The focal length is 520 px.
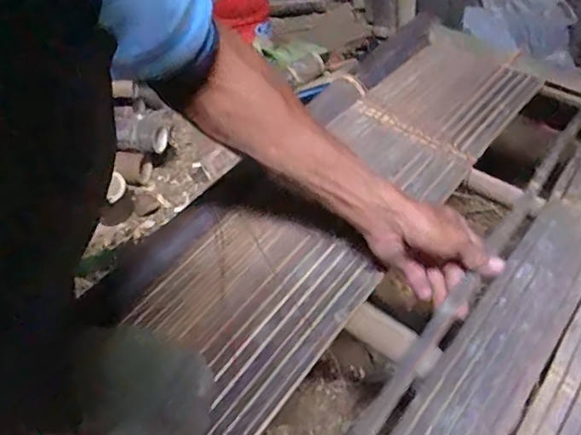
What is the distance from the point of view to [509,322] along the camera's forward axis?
0.455 metres

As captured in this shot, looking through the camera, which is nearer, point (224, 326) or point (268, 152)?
point (268, 152)

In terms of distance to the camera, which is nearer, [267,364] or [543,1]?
[267,364]

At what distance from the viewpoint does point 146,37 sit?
0.388 m

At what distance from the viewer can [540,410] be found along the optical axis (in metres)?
0.404

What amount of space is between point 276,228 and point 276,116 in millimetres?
159

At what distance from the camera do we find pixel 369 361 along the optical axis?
78.7 centimetres

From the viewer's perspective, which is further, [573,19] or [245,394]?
[573,19]

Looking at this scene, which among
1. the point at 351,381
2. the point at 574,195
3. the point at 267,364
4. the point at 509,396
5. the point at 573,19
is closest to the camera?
the point at 509,396

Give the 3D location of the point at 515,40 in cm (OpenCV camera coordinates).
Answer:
(54.5, -42.9, 121.2)

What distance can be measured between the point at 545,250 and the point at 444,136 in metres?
0.180

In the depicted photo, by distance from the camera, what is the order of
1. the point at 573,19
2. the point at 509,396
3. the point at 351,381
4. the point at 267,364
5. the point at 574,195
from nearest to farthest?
the point at 509,396
the point at 267,364
the point at 574,195
the point at 351,381
the point at 573,19

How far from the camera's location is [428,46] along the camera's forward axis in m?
0.796

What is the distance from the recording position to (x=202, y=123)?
1.420 ft

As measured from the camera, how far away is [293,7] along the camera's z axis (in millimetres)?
1560

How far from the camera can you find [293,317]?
491 mm

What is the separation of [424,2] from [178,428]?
680mm

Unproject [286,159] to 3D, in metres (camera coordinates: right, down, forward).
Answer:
(-0.003, -0.050, 0.440)

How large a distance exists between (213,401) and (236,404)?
0.020 m

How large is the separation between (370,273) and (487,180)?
202 millimetres

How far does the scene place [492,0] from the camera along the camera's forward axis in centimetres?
124.4

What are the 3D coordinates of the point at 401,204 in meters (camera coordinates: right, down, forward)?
(0.097, -0.011, 0.443)

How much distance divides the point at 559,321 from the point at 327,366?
424 millimetres
